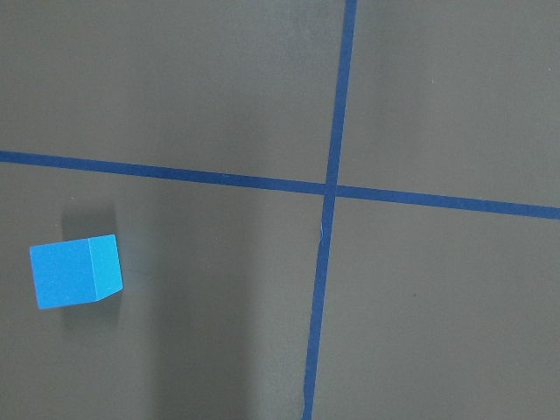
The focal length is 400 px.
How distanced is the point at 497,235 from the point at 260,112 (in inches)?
9.30

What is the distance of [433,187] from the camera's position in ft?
1.17

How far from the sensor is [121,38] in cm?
36.4

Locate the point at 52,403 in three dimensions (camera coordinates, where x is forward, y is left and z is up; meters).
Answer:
(0.370, 0.210, -0.180)

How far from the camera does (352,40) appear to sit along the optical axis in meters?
0.36

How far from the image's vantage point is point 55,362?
0.37m

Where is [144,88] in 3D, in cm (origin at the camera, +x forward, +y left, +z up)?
(36.4, 12.2, 10.8)

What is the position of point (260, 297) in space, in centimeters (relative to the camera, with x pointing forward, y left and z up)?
(36.3, 1.8, -8.0)

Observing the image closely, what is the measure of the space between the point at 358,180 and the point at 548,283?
7.49 inches

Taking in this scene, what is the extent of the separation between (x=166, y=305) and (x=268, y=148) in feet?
0.56

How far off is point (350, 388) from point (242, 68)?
302 millimetres

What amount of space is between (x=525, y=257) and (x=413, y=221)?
0.338 feet

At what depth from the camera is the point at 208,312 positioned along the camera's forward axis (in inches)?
14.36

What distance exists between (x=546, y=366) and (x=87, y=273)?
15.72 inches

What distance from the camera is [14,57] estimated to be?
367mm

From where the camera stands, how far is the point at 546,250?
1.161 ft

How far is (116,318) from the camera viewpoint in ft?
1.21

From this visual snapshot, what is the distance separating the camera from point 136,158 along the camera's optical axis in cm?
36.5
